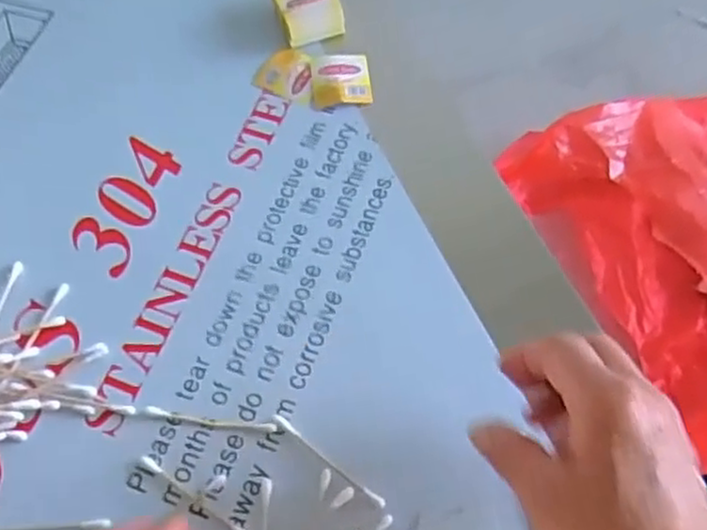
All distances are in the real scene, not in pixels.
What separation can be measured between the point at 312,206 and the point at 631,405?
237 mm

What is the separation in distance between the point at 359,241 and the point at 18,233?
21.9 cm

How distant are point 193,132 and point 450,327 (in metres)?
0.22

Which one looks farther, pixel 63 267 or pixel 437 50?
pixel 437 50

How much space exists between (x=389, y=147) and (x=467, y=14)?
0.24 metres

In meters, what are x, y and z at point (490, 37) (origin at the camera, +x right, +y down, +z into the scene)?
(0.201, -0.335, 1.075)

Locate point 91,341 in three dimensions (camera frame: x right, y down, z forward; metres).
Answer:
(-0.151, 0.044, 0.421)

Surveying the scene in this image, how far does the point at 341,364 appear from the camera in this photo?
407 mm

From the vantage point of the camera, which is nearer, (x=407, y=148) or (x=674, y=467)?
(x=674, y=467)

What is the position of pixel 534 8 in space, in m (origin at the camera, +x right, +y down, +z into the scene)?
(0.277, -0.392, 1.121)

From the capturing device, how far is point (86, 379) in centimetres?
40.9

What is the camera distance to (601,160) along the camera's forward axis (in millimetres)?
823

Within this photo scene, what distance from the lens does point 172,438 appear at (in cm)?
39.3

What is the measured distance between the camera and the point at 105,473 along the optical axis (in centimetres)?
38.4

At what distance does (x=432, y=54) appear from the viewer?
1067mm

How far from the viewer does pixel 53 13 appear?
54.7cm

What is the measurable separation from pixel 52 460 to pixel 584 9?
1.01m

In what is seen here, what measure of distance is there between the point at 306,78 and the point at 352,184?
93mm

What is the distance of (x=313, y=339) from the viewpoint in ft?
1.36

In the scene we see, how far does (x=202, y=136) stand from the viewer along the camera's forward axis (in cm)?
48.6

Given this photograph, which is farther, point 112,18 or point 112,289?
point 112,18

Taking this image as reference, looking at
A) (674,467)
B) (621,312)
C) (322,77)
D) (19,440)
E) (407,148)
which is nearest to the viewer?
(674,467)

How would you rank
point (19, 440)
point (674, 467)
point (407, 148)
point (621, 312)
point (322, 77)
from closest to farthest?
point (674, 467) → point (19, 440) → point (322, 77) → point (621, 312) → point (407, 148)
